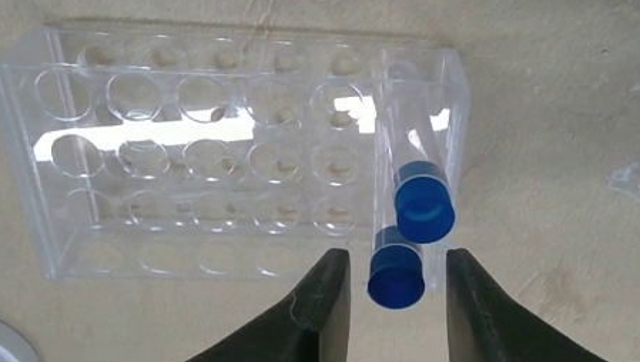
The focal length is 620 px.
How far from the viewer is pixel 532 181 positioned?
225 mm

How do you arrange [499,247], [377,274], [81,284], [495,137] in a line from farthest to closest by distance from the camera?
[81,284] → [499,247] → [495,137] → [377,274]

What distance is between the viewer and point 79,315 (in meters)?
0.273

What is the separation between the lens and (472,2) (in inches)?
7.58

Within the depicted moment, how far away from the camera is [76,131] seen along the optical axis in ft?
0.741

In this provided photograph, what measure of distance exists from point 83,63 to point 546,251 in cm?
18.2

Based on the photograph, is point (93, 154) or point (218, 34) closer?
point (218, 34)

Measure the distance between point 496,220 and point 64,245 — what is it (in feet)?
0.550

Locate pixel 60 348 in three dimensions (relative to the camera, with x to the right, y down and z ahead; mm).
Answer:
(-111, 73, 284)

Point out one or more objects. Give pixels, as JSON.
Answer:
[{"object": "clear rack", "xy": [203, 153]}]

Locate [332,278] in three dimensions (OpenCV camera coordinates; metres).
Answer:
(0.003, 0.019, 0.122)

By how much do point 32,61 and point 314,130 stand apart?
0.092 meters

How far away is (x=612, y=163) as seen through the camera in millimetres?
219

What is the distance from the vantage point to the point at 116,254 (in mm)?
254

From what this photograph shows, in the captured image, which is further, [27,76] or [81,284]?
[81,284]

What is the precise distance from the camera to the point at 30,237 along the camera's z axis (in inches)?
9.93

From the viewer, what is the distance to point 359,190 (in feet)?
0.760

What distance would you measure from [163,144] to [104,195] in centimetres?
3.3
